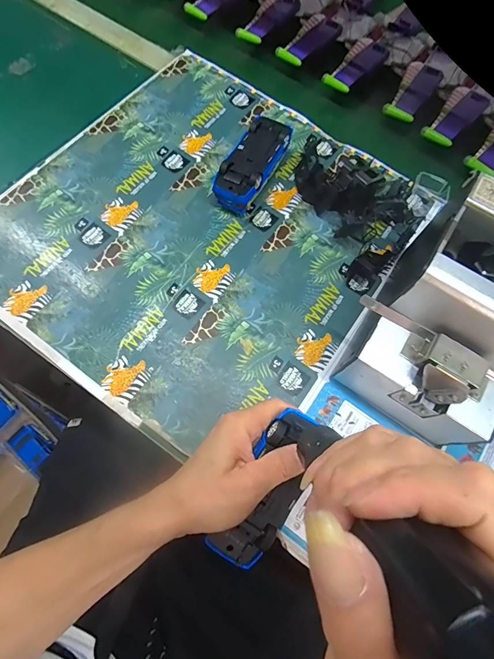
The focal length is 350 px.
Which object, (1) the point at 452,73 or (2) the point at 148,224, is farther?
(1) the point at 452,73

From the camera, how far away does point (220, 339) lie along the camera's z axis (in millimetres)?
381

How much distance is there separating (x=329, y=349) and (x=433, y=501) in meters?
0.273

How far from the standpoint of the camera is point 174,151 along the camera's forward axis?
465 mm

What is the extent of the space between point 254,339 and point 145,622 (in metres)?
0.348

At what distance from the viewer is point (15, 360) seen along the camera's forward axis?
1.124m

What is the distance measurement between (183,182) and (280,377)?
27.7 cm

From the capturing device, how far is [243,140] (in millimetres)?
431

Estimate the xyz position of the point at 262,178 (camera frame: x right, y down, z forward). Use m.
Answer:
(0.019, -0.178, 0.414)

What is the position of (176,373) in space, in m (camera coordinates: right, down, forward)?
(-0.074, 0.046, 0.366)

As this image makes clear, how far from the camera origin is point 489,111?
50.6 centimetres

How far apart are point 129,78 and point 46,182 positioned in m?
0.213

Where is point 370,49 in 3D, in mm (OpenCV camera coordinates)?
(187, -422, 531)

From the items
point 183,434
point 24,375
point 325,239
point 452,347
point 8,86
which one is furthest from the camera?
point 24,375

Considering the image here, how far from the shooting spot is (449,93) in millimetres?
514

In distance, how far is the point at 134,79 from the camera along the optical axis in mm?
511

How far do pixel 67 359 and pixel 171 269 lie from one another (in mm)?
147

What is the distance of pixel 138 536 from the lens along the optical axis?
26.1cm

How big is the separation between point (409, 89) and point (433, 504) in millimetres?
588

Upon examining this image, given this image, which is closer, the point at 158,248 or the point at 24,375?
the point at 158,248

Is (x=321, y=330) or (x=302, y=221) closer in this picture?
(x=321, y=330)

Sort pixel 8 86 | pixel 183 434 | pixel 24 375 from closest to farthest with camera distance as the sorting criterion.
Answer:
1. pixel 183 434
2. pixel 8 86
3. pixel 24 375

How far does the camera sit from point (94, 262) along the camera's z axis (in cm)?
40.1
